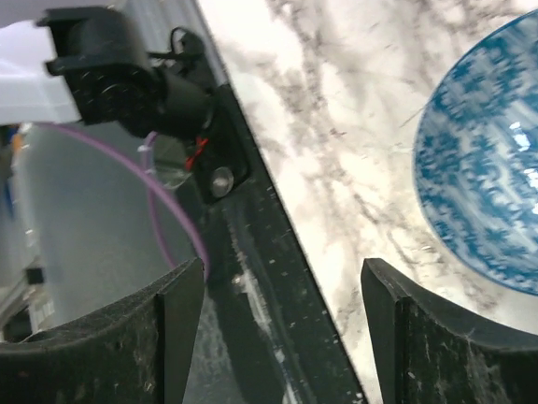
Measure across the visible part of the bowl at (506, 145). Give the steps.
True size ≈ 11.2 cm
Opposite edges: (505, 25), (505, 286)
Apparent size = 286 - 25 = 261 px
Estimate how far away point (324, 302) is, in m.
0.308
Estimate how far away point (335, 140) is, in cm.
30.8
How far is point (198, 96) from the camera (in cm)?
36.8
